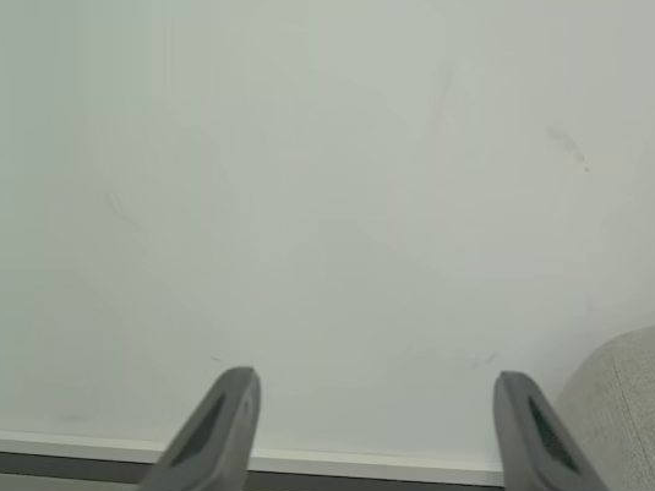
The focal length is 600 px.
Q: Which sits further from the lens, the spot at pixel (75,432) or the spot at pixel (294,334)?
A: the spot at pixel (75,432)
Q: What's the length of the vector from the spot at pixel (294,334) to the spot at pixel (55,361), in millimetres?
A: 297 mm
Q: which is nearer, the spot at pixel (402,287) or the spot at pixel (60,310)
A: the spot at pixel (402,287)
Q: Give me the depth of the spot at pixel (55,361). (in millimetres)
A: 715 mm
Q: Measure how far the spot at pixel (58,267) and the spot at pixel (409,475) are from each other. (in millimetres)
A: 451 mm
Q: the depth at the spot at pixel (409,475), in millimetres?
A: 663 mm
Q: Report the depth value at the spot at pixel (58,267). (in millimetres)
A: 664 mm
